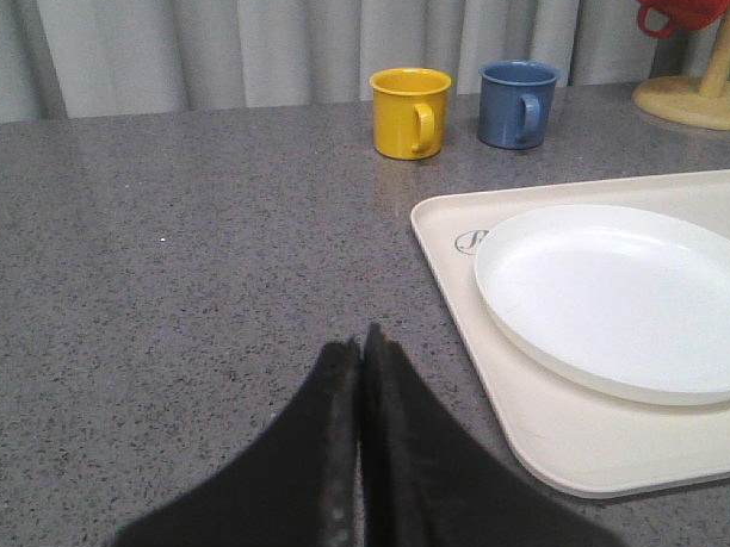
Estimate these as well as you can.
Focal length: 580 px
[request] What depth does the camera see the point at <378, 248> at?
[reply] 44.0 cm
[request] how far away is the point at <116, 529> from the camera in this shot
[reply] 25.9 cm
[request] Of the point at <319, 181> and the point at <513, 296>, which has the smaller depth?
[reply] the point at <513, 296>
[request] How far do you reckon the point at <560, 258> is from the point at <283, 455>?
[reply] 37.9 cm
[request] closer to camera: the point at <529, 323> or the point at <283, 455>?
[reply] the point at <283, 455>
